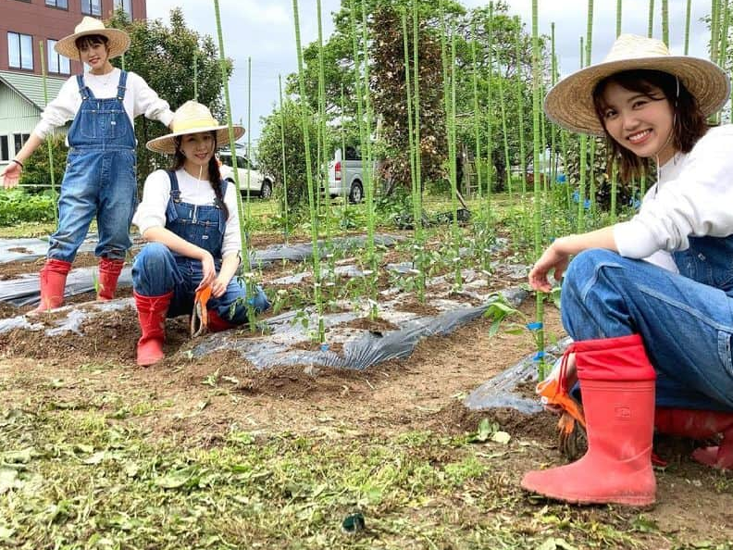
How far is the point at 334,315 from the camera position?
9.22 feet

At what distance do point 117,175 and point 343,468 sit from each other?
6.85ft

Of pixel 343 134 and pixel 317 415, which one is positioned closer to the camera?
pixel 317 415

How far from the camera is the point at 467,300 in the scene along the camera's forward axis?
3305 millimetres

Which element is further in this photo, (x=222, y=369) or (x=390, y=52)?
(x=390, y=52)

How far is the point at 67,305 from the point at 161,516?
2.20m

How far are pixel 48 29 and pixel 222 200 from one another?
22596 mm

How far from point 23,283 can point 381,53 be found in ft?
21.3

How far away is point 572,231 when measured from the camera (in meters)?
4.45

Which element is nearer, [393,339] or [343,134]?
[393,339]

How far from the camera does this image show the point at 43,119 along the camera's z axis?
10.3 feet

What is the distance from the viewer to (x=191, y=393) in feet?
7.17

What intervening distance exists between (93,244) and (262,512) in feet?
15.2

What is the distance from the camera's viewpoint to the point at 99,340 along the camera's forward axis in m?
2.76

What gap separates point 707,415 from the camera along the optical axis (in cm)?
155

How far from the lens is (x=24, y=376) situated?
2.35m

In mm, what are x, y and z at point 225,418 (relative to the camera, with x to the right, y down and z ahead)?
(-396, 402, 1939)

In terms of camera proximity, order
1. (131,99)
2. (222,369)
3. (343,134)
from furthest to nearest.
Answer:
(343,134) > (131,99) > (222,369)

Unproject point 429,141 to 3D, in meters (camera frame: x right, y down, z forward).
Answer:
(0.84, -1.79, 9.16)

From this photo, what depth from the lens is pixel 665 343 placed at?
1.37 m

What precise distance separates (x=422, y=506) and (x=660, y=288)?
63 cm

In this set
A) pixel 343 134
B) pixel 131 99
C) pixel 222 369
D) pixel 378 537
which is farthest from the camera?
pixel 343 134

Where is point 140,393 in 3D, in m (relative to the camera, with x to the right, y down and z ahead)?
(-0.72, 0.38, 2.19)
